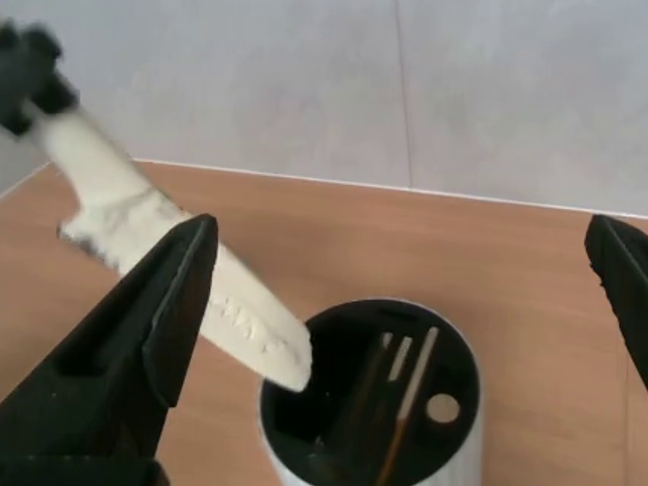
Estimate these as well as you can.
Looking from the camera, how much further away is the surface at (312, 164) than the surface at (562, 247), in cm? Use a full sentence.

Along the optical axis, the surface at (312, 164) is offset behind the surface at (562, 247) by 19.4 centimetres.

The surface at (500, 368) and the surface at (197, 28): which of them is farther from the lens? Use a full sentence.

Looking at the surface at (500, 368) and the surface at (197, 28), the one further back is the surface at (197, 28).

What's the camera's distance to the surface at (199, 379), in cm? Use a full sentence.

The range from the camera to the surface at (199, 379) is 60.9 centimetres.

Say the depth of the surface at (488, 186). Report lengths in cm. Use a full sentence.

From the lens, the surface at (488, 186) is about 72.0 centimetres away.

